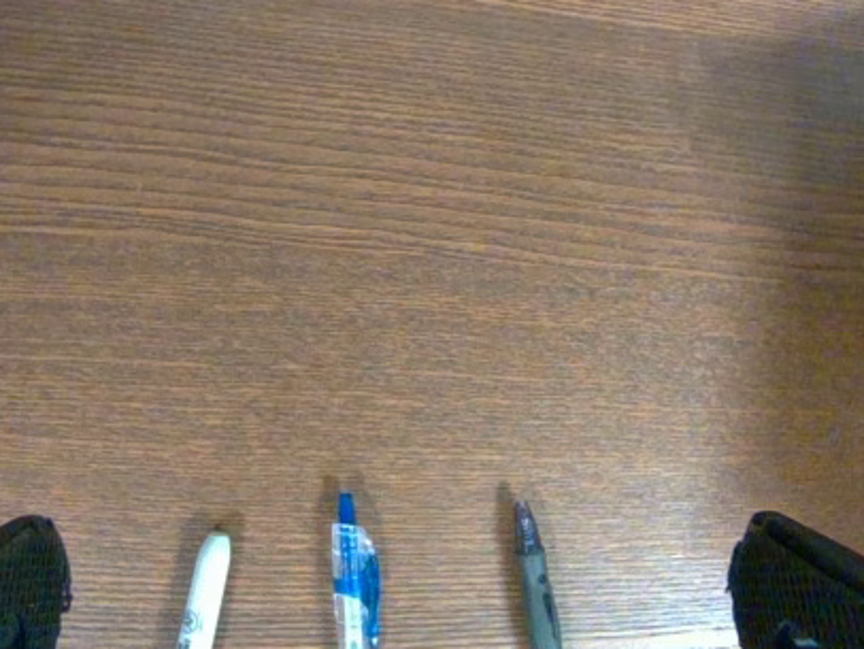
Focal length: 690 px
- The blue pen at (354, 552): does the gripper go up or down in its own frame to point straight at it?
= down
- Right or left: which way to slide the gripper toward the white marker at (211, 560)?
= left
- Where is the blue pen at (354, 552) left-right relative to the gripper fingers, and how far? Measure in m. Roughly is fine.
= left 0.02
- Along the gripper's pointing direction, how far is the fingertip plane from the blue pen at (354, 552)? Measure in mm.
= 105
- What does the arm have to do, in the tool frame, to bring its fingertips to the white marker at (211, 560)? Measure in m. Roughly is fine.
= left 0.07, down 0.11, forward 0.10
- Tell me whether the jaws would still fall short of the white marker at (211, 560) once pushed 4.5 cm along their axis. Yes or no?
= Yes.
